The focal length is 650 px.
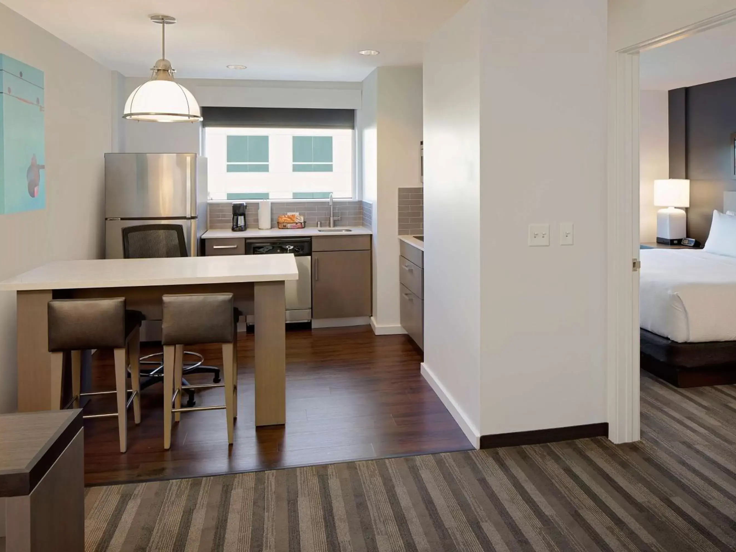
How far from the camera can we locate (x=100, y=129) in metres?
5.40

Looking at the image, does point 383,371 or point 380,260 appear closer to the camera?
point 383,371

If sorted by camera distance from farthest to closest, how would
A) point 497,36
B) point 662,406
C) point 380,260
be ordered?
point 380,260, point 662,406, point 497,36

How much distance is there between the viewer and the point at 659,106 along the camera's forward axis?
7.18m

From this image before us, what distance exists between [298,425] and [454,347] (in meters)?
1.00

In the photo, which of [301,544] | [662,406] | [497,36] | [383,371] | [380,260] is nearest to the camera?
[301,544]

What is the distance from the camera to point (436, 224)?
4170 mm

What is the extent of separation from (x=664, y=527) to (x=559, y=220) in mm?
1495

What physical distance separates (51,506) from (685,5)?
2.84 meters

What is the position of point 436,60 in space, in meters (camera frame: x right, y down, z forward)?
(0.43, -1.37, 4.08)

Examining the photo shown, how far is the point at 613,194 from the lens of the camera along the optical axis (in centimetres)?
324

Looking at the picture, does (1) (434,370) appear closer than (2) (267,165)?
Yes

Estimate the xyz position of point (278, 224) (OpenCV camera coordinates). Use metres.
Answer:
(-0.90, -0.52, 6.51)

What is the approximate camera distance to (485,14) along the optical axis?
3.12m

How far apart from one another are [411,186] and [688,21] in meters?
3.28

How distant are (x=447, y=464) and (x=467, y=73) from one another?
78.5 inches

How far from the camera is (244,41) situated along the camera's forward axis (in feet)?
14.9

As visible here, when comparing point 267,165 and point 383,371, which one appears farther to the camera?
point 267,165

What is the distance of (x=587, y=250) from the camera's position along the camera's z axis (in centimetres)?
330

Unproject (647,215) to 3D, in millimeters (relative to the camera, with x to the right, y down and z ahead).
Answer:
(3198, -690, 7302)

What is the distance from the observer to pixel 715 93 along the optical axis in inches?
258

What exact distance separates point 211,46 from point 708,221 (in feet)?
17.2

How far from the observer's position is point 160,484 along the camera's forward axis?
9.72ft
